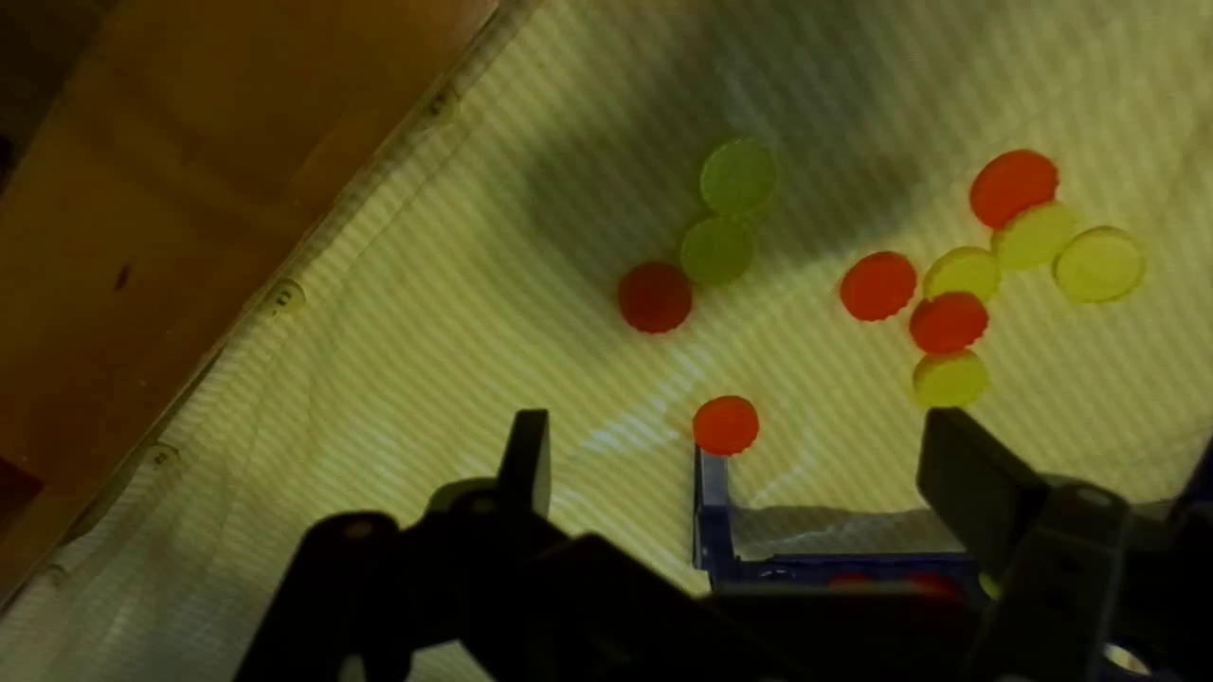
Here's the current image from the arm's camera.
With respect to the red disc located at column 655, row 287, the yellow disc located at column 1101, row 259 is positioned to the right in the frame.
In the image, the yellow disc located at column 1101, row 259 is, relative to the orange-red disc located at column 726, row 418, on the right.
The way the yellow disc located at column 1101, row 259 must go, vertically in the frame, to land at the orange-red disc located at column 726, row 418 is down.
